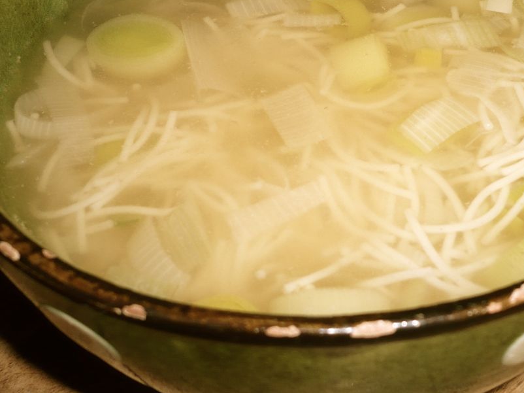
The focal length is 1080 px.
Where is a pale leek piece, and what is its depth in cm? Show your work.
Pixel: (330, 301)
Opposite edges: (270, 304), (388, 300)
Size in pixels = sqrt((388 - 270)^2 + (304 - 300)^2) = 118 px
True size: about 2.3 cm
Distance = focal length * true size / size in pixels = 1080 * 2.3 / 118 = 21.1 cm
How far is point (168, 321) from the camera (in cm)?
16.9
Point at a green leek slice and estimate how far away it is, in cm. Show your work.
Pixel: (136, 47)
Opposite edges: (86, 47), (185, 47)
Size in pixels = 185 - 86 = 99 px
True size: about 2.4 cm
Distance = focal length * true size / size in pixels = 1080 * 2.4 / 99 = 26.2 cm
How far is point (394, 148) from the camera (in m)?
0.244
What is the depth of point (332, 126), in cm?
24.7
